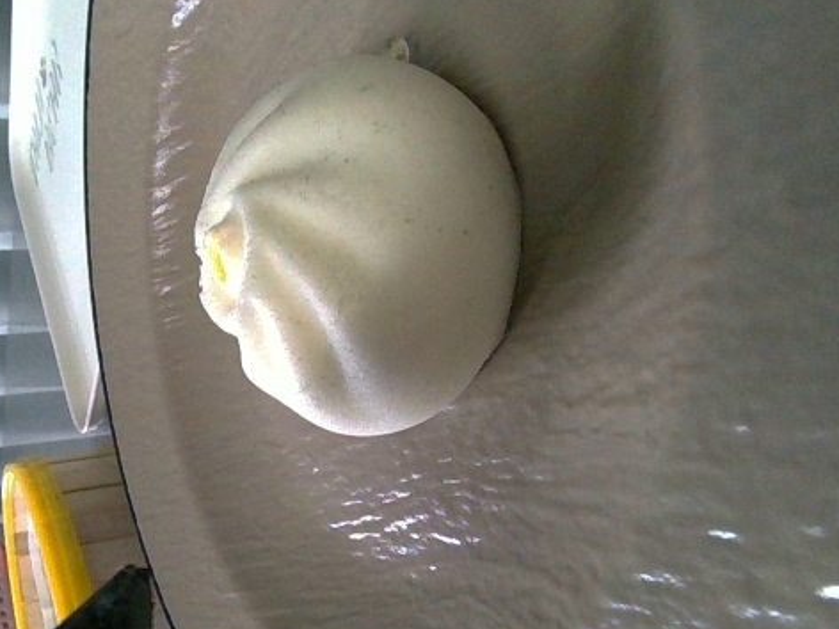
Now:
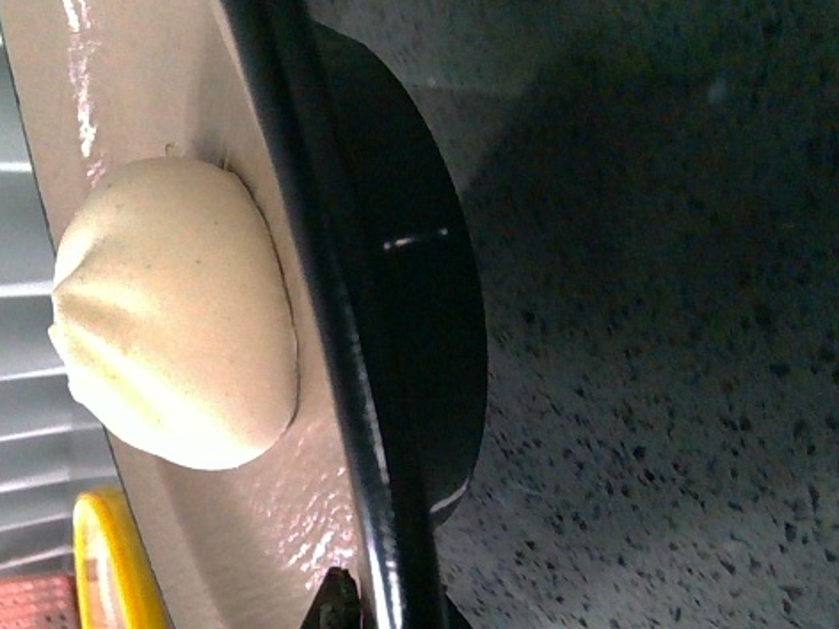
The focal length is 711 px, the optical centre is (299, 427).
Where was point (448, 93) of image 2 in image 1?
hidden
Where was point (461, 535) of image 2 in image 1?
hidden
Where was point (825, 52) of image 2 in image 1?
out of view
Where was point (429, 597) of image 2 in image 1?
on the gripper
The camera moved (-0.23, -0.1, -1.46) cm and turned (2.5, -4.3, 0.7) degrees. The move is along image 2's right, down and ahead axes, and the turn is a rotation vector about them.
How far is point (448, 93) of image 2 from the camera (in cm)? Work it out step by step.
In image 1: hidden, so can't triangulate
Estimated depth ≈ 17.0 cm
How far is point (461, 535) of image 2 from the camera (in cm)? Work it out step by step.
In image 1: hidden, so can't triangulate
Estimated depth ≈ 19.2 cm
